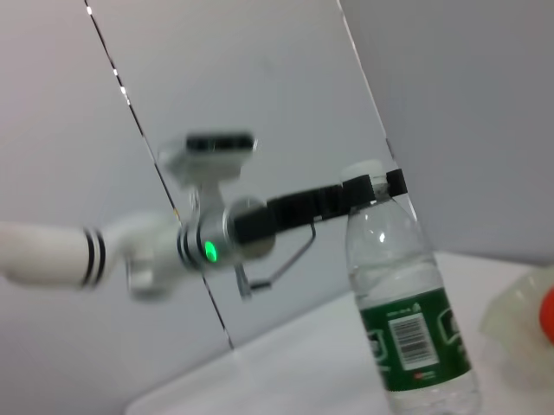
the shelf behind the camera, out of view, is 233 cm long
Question: Which of these is closer to the viewer: the spot at pixel (x=168, y=207) or the spot at pixel (x=526, y=118)?
Answer: The spot at pixel (x=526, y=118).

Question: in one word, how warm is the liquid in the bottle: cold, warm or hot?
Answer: unknown

Question: Order the spot at pixel (x=531, y=150) and the bottle at (x=410, y=319) by distance to the camera: which is closest?
Answer: The bottle at (x=410, y=319).

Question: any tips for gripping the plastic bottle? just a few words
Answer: grip gently, don't crush it

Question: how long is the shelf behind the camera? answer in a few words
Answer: 233 cm long

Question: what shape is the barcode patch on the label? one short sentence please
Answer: it's roughly rectangular.

